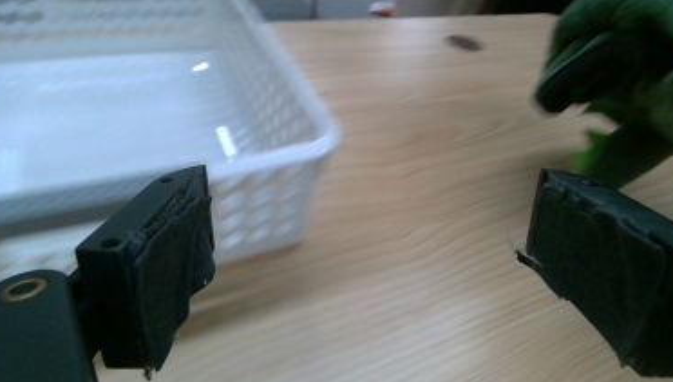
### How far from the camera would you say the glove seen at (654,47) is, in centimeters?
22.1 centimeters.

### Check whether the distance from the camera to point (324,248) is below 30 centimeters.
Yes.

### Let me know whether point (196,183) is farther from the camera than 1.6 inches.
Yes.

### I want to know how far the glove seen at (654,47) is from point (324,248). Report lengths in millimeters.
221 millimeters.

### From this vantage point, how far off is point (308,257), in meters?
0.235 meters.

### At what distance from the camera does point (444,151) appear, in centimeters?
33.3 centimeters.

